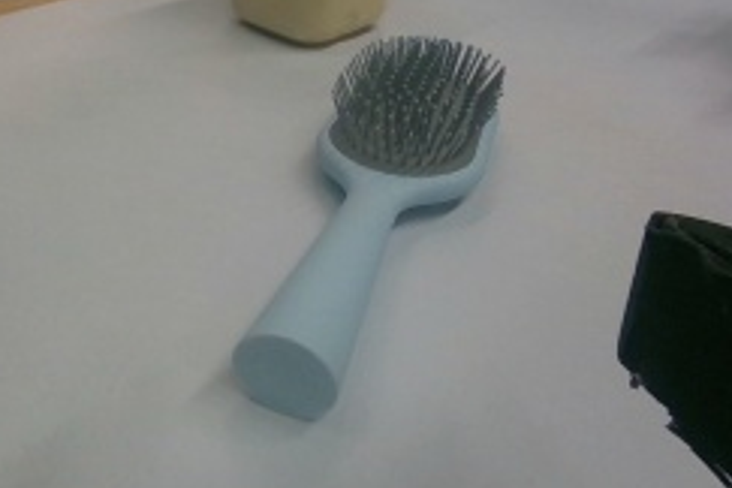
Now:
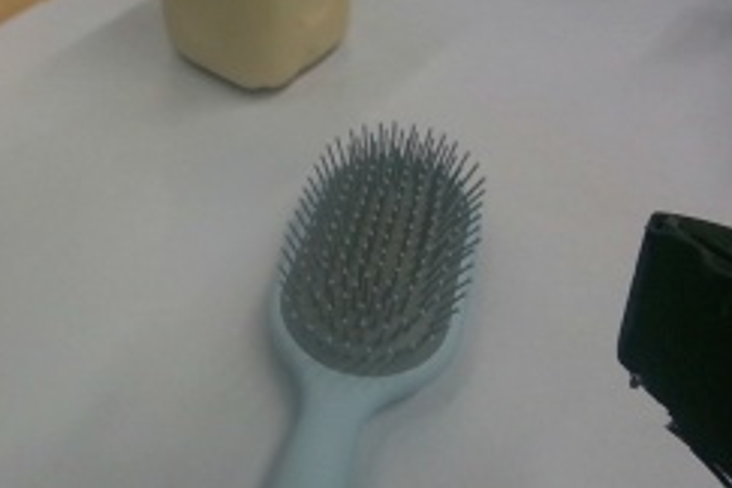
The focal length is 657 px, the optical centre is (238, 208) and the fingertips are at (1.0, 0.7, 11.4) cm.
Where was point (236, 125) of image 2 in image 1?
[286, 64]
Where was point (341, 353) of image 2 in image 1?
[382, 159]
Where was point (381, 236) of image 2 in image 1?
[418, 92]
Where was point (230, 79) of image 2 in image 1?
[283, 34]
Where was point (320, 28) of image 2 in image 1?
out of view
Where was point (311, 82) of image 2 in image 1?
[351, 45]
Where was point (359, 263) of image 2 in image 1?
[399, 107]
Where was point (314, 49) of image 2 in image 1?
[356, 17]
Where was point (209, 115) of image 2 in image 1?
[262, 57]
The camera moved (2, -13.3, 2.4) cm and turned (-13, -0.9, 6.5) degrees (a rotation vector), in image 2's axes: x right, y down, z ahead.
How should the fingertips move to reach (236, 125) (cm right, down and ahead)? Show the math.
Same point in image 1: (286, 64)
Lens distortion: small
Without the rotation = (286, 64) rotated by (13, 0.9, -6.5) degrees = (274, -109)
Parallax in y = -109 - 125 = -234 px
Pixels from centre = -109 - 208 = -317 px
Depth = (focal length * move down - pixels from centre * move ahead) / parallax = (657 * (-13.3) - (-317) * 2.4) / (-234) = (-8738.1 - (-760.8)) / (-234) = -7977.3 / (-234) = 34.1 cm
Right of the camera = (x - centre x) * depth / focal length = (236 - 238) * 34.1 / 657 = -0.1 cm
Down from the camera = (y - centre y) * depth / focal length = (125 - 208) * 34.1 / 657 = -4.3 cm
Offset = (right, down, depth) - fingertips = (-0.1, -4.3, 34.1) - (1.0, 0.7, 11.4) = (-1.1, -5.0, 22.7) cm
Would closing now pinch that exact spot? no
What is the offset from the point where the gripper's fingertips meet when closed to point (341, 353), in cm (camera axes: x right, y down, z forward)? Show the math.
Same point in image 1: (382, 159)
Lens distortion: small
Without the rotation = (382, 159) rotated by (13, 0.9, -6.5) degrees = (384, -14)
Parallax in y = -14 - 353 = -367 px
Pixels from centre = -14 - 208 = -222 px
Depth = (focal length * move down - pixels from centre * move ahead) / parallax = (657 * (-13.3) - (-222) * 2.4) / (-367) = (-8738.1 - (-532.8)) / (-367) = -8205.3 / (-367) = 22.4 cm
Right of the camera = (x - centre x) * depth / focal length = (341 - 238) * 22.4 / 657 = 3.5 cm
Down from the camera = (y - centre y) * depth / focal length = (353 - 208) * 22.4 / 657 = 4.9 cm
Offset = (right, down, depth) - fingertips = (3.5, 4.9, 22.4) - (1.0, 0.7, 11.4) = (2.5, 4.2, 11.0) cm
Would closing now pinch that exact spot? no
